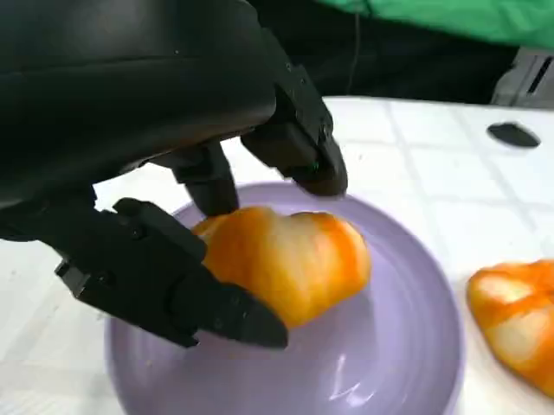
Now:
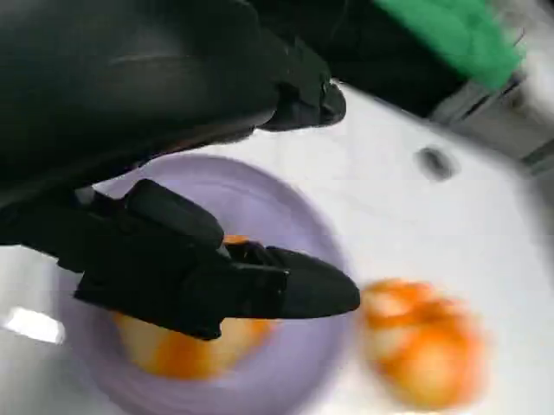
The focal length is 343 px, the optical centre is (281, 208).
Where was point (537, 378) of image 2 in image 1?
out of view
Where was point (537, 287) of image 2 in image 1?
out of view
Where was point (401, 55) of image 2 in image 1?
[431, 56]
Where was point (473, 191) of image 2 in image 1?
out of view
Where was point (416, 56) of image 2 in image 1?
[448, 50]
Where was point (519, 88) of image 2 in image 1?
out of view
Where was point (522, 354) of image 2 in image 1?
out of view
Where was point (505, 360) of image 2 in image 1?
out of view
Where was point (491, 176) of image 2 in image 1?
out of view
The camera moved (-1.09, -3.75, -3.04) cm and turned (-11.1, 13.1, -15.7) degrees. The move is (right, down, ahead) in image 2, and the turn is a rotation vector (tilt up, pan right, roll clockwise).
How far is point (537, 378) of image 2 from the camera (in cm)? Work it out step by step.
In image 1: out of view, so can't triangulate
Depth ~ 29.5 cm
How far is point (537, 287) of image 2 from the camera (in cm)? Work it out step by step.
In image 1: out of view, so can't triangulate
Depth ~ 36.8 cm
